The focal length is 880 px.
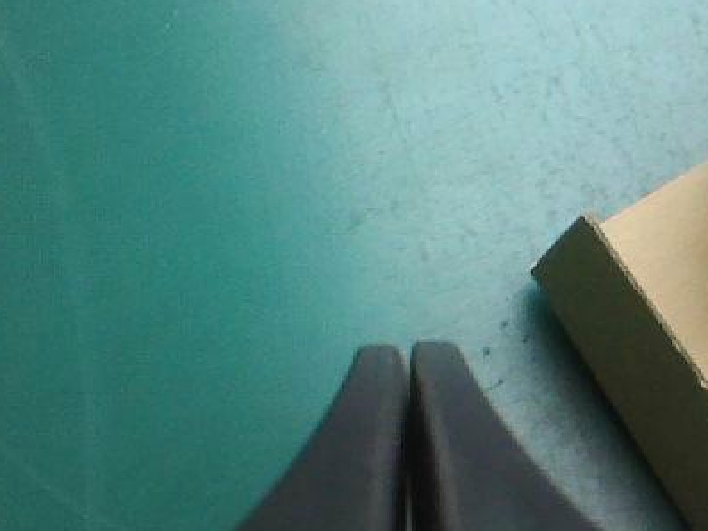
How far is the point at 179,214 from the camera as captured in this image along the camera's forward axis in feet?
1.23

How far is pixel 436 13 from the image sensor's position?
394 mm

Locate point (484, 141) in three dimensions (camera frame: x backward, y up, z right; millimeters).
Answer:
(-376, 54, 56)

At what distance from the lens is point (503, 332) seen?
0.35 m

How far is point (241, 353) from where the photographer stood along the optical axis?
358 millimetres

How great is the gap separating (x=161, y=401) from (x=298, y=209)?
3.67 inches

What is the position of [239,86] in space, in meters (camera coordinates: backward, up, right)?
(-0.390, 0.080, -0.051)

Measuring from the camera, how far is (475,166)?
0.37 metres

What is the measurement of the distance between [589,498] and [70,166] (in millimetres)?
250

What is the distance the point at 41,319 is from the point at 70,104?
0.315 feet

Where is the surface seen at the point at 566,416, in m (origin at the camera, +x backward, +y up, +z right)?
(-0.344, -0.058, 0.082)

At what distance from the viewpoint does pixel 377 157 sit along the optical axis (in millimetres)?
377

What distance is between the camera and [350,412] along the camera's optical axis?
98 millimetres

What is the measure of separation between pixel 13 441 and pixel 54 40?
0.575ft

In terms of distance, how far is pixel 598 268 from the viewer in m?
0.29

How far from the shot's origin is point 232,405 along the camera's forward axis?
353 mm

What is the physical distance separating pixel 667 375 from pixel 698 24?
18.3 cm

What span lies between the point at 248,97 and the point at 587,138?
15.0cm

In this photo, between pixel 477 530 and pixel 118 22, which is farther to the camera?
pixel 118 22

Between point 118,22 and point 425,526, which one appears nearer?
point 425,526
